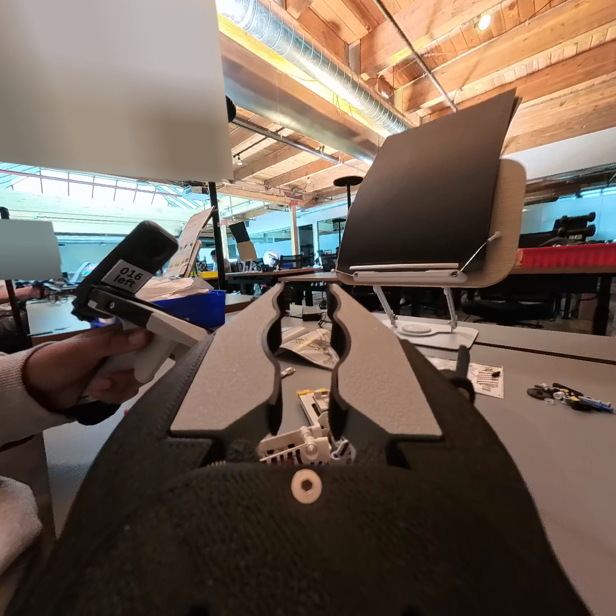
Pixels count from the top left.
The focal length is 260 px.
**Question:** Quick one: point (x=0, y=573) nearer the lens than point (x=476, y=100)? Write 1 for yes and 0 for no.
**Answer:** 1

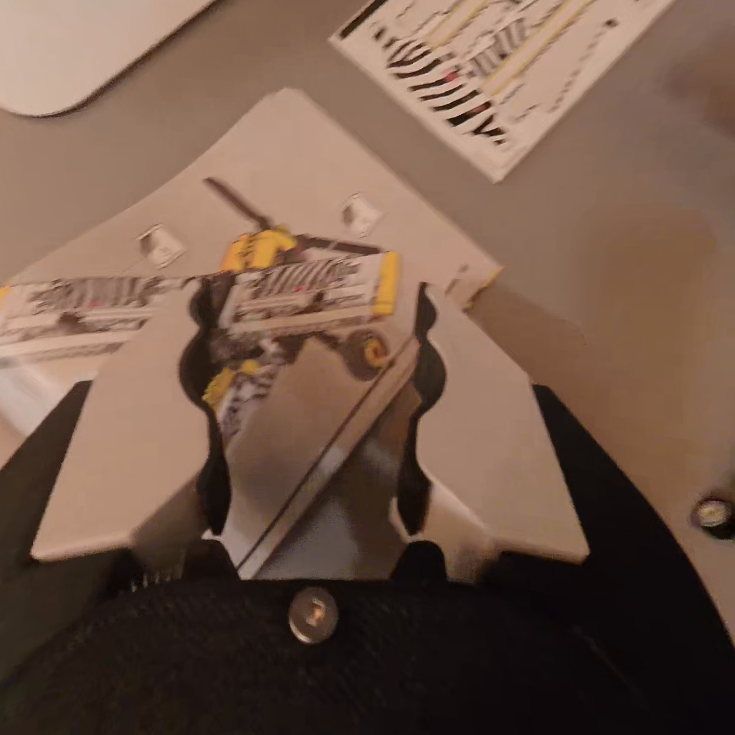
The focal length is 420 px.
**Question:** Quick one: point (x=192, y=254) nearer the lens than point (x=644, y=195)? Write 1 for yes and 0 for no.
**Answer:** 1

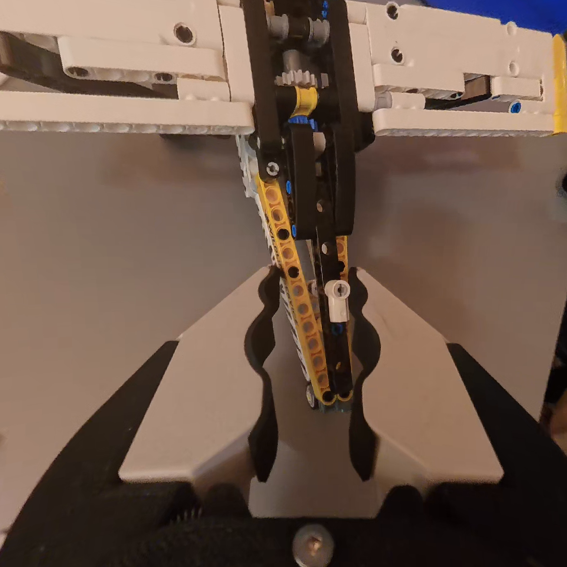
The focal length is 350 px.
**Question:** Quick one: point (x=525, y=455) nearer the lens than point (x=301, y=192)? Write 1 for yes and 0 for no.
**Answer:** 1

